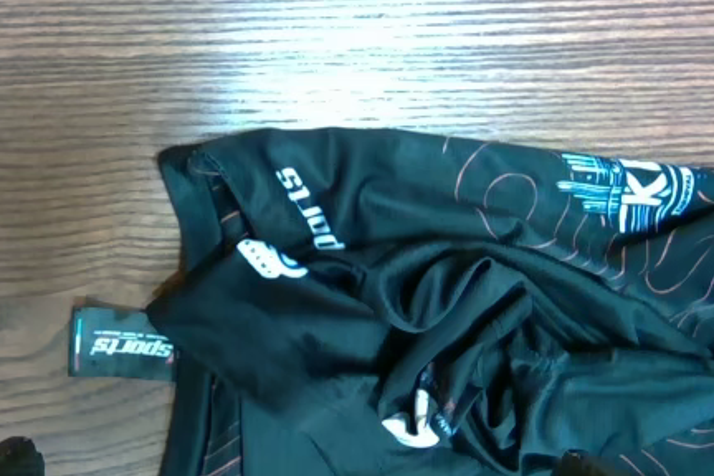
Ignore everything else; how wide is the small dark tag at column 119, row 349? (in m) 0.028 meters.
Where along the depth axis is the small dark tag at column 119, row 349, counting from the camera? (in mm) 224 millimeters.
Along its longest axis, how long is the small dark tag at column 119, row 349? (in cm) 4.1 centimeters.
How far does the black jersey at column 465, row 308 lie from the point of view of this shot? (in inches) 8.7 inches.
